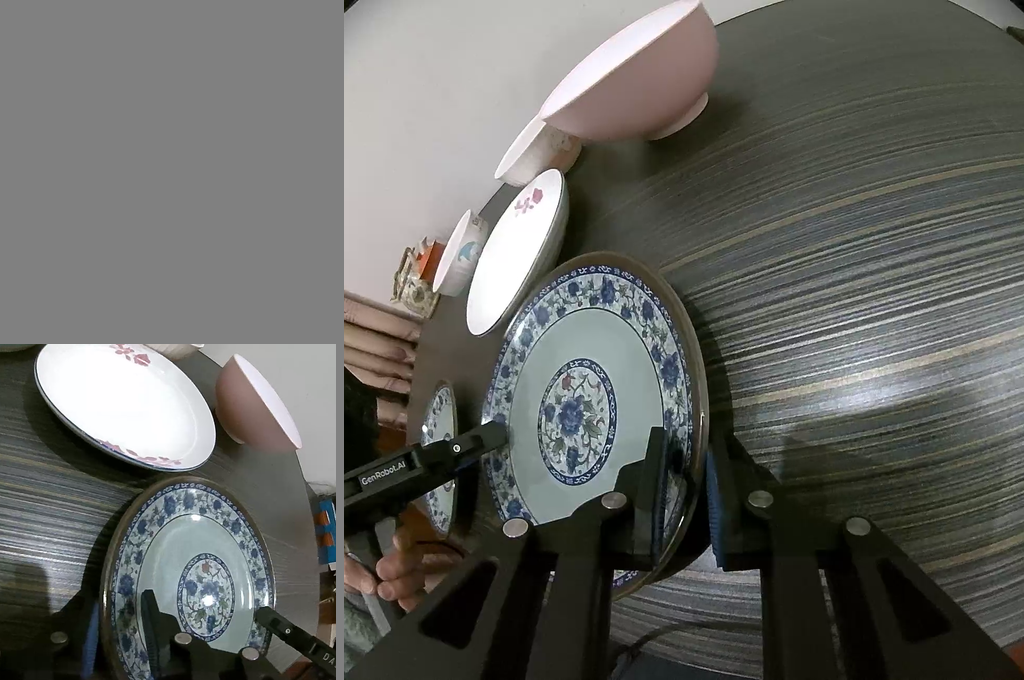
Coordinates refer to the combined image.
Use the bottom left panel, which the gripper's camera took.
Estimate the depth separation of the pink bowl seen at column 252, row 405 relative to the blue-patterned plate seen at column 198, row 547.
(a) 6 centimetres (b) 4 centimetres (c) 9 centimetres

b

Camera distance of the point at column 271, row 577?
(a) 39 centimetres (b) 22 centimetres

b

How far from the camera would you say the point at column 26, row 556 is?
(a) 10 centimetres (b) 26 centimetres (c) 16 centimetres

a

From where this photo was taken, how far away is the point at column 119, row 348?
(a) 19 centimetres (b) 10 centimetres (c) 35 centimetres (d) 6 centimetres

a

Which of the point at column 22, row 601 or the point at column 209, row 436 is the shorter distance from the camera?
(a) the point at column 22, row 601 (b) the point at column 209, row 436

a

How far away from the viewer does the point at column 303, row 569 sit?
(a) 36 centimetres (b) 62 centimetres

a

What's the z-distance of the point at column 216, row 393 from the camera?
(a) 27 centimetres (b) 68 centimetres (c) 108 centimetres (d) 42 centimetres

a

